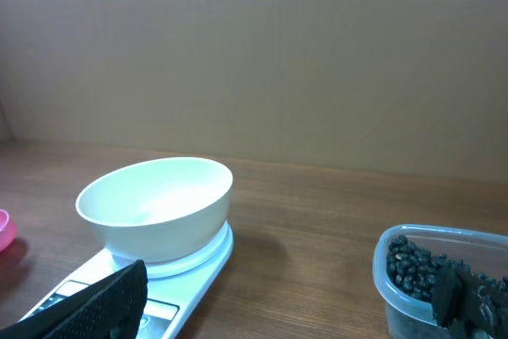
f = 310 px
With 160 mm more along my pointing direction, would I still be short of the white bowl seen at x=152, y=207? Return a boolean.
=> True
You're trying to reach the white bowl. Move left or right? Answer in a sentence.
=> In this image, the white bowl sits on the gripper's left.
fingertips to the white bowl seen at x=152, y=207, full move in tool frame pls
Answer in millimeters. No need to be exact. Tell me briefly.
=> It's 190 mm left, 143 mm down and 272 mm forward.
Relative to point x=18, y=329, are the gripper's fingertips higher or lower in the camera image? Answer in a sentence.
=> In the camera image, the gripper's fingertips appear higher than point x=18, y=329.
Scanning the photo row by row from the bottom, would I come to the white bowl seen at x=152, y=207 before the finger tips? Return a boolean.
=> False.
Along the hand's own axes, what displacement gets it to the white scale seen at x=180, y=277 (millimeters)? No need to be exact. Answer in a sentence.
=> It's 124 mm left, 168 mm down and 173 mm forward in the gripper's frame.
